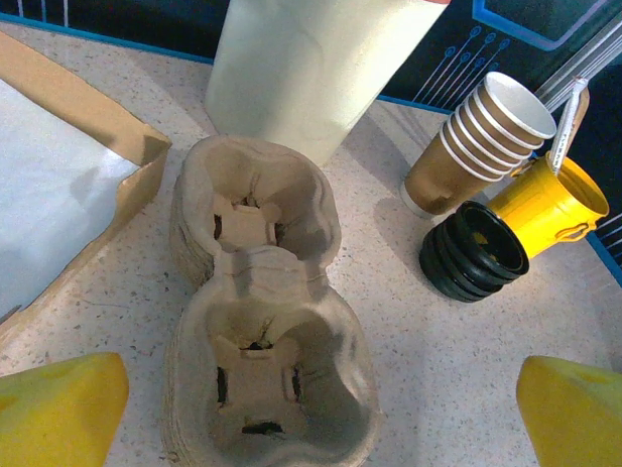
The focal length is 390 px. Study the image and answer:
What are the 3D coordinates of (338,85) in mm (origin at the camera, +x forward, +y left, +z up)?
(315, -22, 119)

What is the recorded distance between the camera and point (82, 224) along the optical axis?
27.3 cm

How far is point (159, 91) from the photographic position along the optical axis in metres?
0.394

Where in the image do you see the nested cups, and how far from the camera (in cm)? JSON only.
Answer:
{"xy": [486, 137], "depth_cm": 37.0}

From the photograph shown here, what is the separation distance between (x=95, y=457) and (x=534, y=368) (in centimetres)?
9.8

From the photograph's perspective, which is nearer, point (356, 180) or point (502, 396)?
point (502, 396)

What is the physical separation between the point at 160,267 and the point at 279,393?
0.130 metres

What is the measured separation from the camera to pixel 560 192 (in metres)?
0.423

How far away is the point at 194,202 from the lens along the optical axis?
0.758 feet

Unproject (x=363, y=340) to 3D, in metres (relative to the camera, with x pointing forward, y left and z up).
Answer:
(0.229, -0.031, -0.062)

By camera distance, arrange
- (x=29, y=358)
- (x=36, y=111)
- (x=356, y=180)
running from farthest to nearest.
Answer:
(x=356, y=180), (x=36, y=111), (x=29, y=358)

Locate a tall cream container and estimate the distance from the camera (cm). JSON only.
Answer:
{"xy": [315, 62], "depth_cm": 28.8}

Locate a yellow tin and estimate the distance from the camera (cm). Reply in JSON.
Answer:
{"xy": [551, 203], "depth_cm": 43.2}

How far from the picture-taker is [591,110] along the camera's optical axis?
0.697 meters

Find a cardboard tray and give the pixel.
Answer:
[144, 153]

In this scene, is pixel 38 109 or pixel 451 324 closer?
pixel 38 109

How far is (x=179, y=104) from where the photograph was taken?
0.396 metres

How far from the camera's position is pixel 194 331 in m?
0.192

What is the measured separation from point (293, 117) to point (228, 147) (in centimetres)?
8.5

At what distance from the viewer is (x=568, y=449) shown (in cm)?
7.5

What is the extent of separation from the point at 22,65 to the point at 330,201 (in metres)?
0.250
